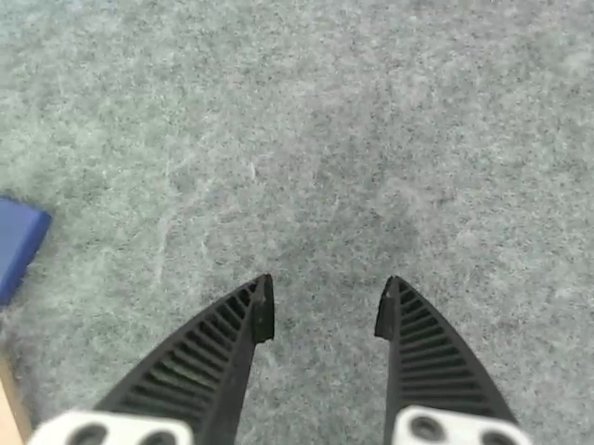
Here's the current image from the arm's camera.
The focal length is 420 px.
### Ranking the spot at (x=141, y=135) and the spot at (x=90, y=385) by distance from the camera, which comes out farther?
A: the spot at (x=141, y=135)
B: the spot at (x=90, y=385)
A

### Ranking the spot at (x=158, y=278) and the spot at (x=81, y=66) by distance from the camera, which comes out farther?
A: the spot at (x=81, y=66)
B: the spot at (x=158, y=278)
A

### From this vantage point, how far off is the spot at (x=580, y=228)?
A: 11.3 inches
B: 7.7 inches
B

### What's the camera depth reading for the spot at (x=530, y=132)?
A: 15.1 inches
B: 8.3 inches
B

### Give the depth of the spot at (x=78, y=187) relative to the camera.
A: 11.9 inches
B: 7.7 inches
B

